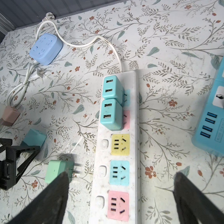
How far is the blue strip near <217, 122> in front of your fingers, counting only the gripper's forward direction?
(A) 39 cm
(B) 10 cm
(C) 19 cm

(B) 10 cm

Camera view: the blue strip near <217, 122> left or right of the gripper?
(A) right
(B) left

(A) right

